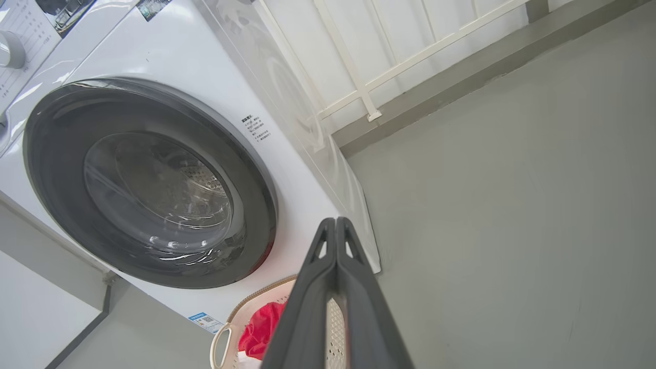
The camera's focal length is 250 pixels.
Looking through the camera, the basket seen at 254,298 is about 679 millimetres away.
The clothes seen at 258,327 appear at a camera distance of 553 millimetres.
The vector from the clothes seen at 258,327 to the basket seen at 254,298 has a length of 134 millimetres.
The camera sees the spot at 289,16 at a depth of 1179 millimetres.
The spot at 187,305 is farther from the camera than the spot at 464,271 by 173 millimetres.
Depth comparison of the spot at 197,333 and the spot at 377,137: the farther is the spot at 377,137.
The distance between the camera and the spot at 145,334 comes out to 1137 millimetres.
